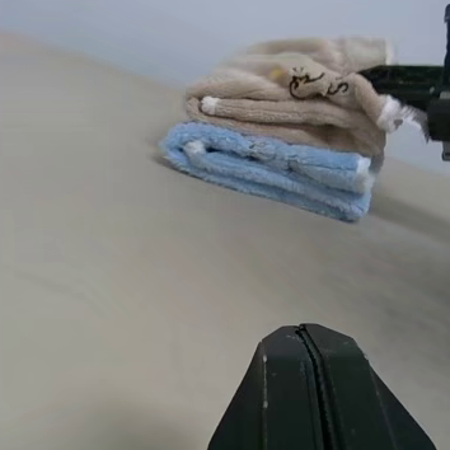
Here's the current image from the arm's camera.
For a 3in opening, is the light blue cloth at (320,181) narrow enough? yes
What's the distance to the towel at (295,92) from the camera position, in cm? 36.3
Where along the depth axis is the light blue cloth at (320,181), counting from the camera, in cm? 36.9
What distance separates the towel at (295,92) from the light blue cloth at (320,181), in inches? 2.6
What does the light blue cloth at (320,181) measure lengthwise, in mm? 159
